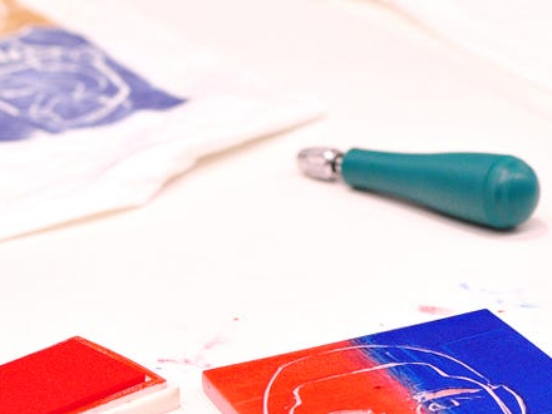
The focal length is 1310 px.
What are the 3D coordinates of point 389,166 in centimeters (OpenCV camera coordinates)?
(7, -2, 76)

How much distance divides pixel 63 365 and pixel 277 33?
59cm

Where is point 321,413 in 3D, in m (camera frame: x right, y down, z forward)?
(0.02, 0.09, 0.54)

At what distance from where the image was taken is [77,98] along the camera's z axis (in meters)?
0.95

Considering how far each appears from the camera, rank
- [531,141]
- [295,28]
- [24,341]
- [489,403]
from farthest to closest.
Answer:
[295,28]
[531,141]
[24,341]
[489,403]

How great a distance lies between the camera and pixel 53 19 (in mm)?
1116

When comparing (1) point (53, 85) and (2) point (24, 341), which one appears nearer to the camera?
(2) point (24, 341)

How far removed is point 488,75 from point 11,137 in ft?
1.21

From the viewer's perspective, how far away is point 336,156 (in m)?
0.80

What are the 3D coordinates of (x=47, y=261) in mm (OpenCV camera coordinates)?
(-124, 30, 726)

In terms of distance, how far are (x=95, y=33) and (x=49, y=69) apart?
94 mm

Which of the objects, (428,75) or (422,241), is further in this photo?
(428,75)

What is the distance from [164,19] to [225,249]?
1.52ft

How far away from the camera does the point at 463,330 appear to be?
61 cm

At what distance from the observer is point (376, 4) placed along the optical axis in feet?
3.93

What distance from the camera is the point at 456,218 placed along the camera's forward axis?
2.45 ft

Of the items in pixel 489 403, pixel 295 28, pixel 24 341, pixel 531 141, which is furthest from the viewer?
pixel 295 28

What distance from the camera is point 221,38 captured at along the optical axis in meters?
1.10

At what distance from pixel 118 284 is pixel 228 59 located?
38cm

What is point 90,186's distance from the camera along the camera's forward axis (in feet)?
2.62

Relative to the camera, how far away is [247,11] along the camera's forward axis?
3.86ft

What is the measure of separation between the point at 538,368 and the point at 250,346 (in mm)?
138
